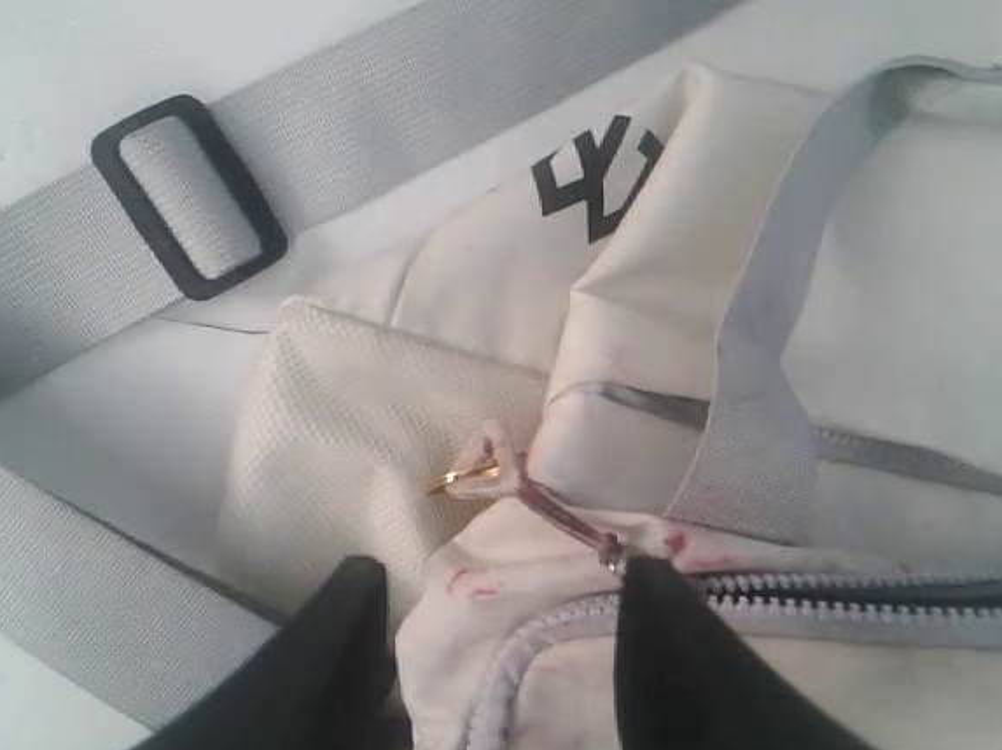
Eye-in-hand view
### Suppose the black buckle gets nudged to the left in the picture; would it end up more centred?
no

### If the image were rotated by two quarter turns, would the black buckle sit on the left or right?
right

